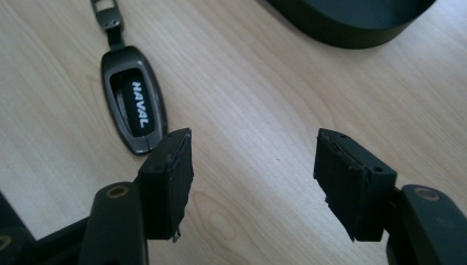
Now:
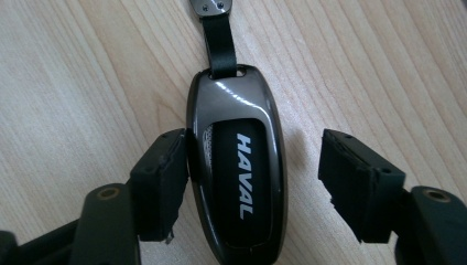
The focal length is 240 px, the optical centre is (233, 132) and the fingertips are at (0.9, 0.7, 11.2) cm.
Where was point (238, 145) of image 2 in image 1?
[133, 88]
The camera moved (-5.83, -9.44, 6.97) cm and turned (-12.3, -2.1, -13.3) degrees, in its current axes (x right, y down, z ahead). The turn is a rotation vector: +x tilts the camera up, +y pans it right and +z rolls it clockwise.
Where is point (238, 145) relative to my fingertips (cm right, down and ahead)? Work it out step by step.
Match in image 1: (133, 88)
Lens distortion: small
With the camera's turn undone = (133, 88) rotated by (12.3, 2.1, 13.3) degrees = (156, 10)
Shift in y = 10 - 145 = -135 px
Pixels from centre = 10 - 132 = -122 px
Depth = (focal length · move down - pixels from centre · move ahead) / shift = (240 · (-9.44) - (-122) · 6.97) / (-135) = (-2265.6 - (-850.34)) / (-135) = -1415.26 / (-135) = 10.5 cm
Right of the camera = (x - centre x) · depth / focal length = (238 - 233) · 10.5 / 240 = 0.2 cm
Down from the camera = (y - centre y) · depth / focal length = (145 - 132) · 10.5 / 240 = 0.6 cm
Offset = (right, down, depth) - fingertips = (0.2, 0.6, 10.5) - (0.9, 0.7, 11.2) = (-0.7, -0.1, -0.7) cm
Between the fingers? yes
